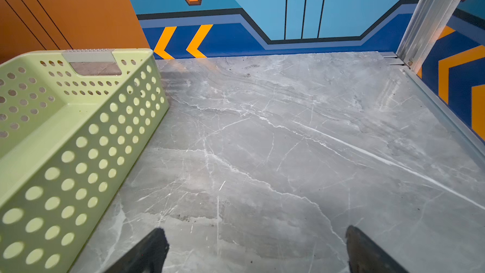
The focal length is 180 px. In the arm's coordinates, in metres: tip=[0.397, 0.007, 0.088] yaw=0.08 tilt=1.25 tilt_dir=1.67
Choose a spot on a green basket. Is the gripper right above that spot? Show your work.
Green basket: at (70, 143)
Going straight down, the gripper lands at: (261, 271)
Offset right in the image ≈ -0.151 m
Offset up in the image ≈ 0.067 m
Image right, in the arm's axes = (cos(yaw), sin(yaw)) = (cos(0.08), sin(0.08)) = (0.997, 0.080)
Image up, in the arm's axes = (-sin(yaw), cos(yaw)) = (-0.080, 0.997)
Move = offset right * image right + offset up * image up = -0.151 * (0.997, 0.080) + 0.067 * (-0.080, 0.997) = (-0.156, 0.055) m
New position = tip + move = (0.397, 0.007) + (-0.156, 0.055) = (0.241, 0.062) m
Distance to move = sqrt((-0.156)^2 + 0.055^2) = 0.165 m
Lined up (within 0.02 m)? 0.165 >= 0.02, so no
